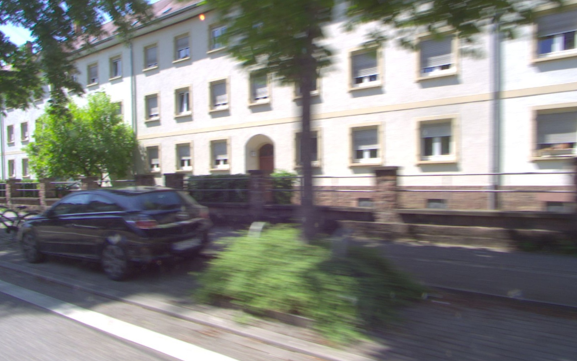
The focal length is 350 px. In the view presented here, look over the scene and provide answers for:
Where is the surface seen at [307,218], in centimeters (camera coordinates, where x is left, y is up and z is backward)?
(-24, -46, -453)

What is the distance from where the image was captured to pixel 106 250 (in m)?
5.59

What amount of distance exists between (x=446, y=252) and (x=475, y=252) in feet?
1.75

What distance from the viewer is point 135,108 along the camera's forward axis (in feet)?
74.2

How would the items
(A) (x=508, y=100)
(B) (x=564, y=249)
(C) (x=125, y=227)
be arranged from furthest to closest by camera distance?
(A) (x=508, y=100), (B) (x=564, y=249), (C) (x=125, y=227)

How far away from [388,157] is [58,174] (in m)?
17.9

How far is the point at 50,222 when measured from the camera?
6362mm

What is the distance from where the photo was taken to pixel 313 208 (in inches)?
179

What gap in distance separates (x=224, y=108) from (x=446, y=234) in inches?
545

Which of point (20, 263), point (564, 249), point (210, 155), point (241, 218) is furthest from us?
point (210, 155)

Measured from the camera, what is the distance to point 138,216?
215 inches

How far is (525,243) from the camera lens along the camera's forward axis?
642 cm

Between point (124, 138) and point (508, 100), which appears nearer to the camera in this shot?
point (508, 100)

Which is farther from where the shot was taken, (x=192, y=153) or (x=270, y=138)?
(x=192, y=153)

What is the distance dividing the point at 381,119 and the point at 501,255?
8650 mm

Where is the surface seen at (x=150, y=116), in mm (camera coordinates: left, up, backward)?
(8534, 3813, -22130)

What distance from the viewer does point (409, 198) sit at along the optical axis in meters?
13.5

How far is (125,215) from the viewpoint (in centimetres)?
548

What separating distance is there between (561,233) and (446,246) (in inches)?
74.5

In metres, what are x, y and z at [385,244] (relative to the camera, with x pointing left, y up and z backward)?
(-2.01, -1.28, -7.32)

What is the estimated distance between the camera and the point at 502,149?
11.9m

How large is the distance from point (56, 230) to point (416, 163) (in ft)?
37.5

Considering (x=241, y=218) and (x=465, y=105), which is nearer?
(x=241, y=218)
